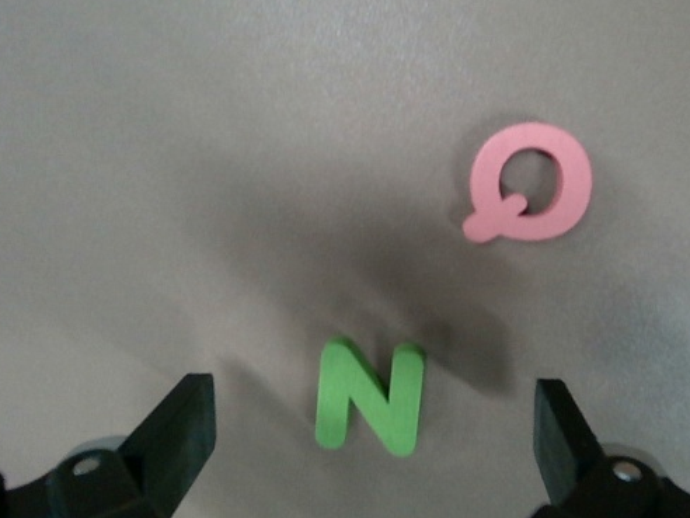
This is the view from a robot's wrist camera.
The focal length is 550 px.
[request] how much up/down does the arm need to go, in the gripper's own frame, to face the small green letter at (347, 378) straight on
[centimetres] Format: JSON Positive means up.
[reply] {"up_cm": 1.2}
[request] how much up/down does the arm need to go, in the gripper's own frame, to face the small pink letter at (497, 216) straight on
[centimetres] Format: JSON Use signs: + is up.
[reply] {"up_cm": 5.8}
[request] Horizontal alignment with the small pink letter at (497, 216) requires moving which way, left or right? Format: JSON
[reply] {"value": "right"}
